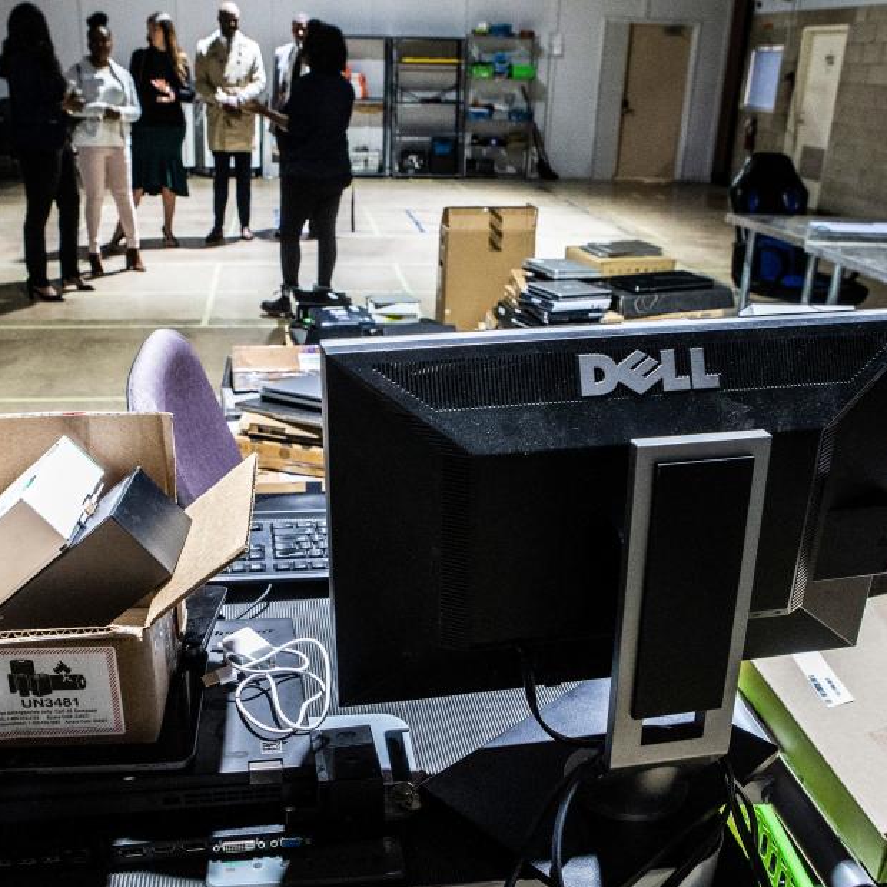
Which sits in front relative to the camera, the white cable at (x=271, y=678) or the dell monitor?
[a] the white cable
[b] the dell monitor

b

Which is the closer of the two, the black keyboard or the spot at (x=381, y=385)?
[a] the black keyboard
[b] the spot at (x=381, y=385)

b

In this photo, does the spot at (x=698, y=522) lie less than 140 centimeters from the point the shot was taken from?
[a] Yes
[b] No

a

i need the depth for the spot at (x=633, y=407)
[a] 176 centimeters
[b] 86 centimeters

b

